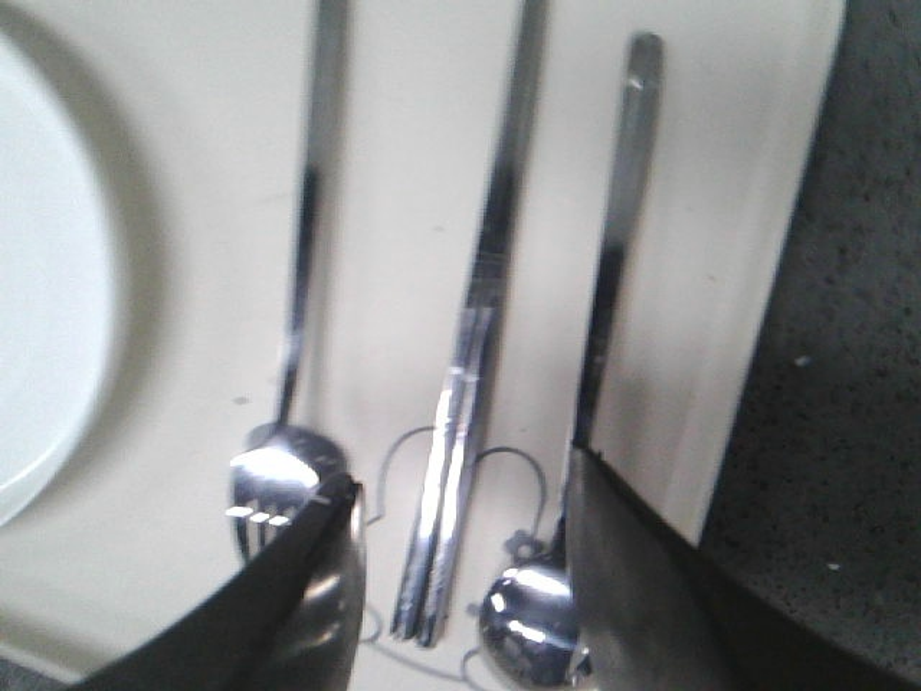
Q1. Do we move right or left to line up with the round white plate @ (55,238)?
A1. left

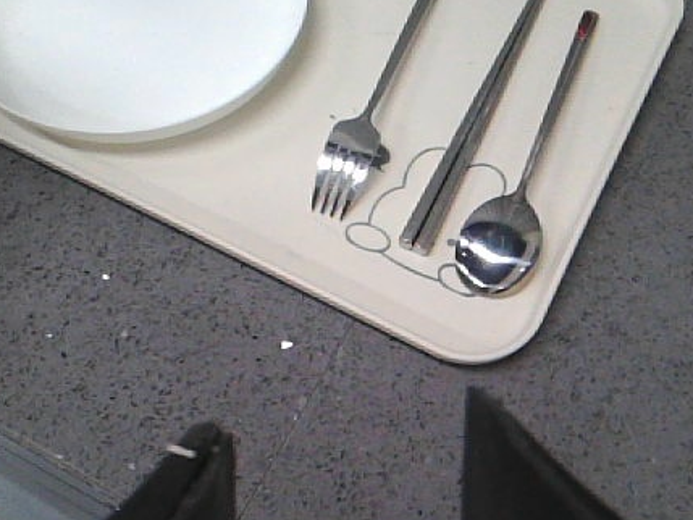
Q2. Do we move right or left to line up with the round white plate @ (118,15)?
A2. left

